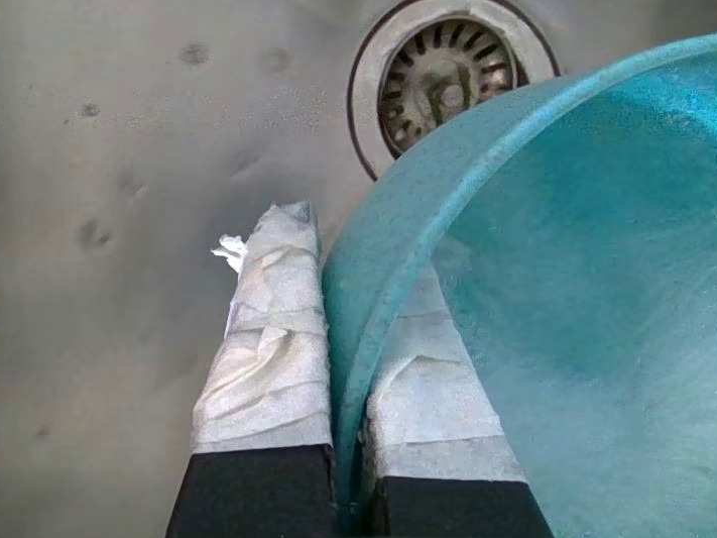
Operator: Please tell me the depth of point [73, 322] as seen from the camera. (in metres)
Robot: Estimated at 0.299 meters.
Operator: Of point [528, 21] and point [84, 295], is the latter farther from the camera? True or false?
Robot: false
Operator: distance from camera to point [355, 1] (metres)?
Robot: That's 0.318 meters.
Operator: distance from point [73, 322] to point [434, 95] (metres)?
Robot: Best guess: 0.212 meters.
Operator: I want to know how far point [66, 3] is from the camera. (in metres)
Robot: It's roughly 0.280 meters from the lens.
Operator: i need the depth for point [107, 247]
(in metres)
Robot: It's about 0.299 meters away.
